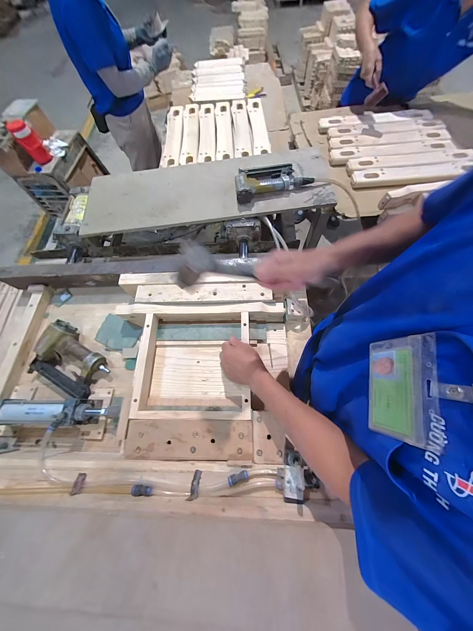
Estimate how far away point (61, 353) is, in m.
0.570
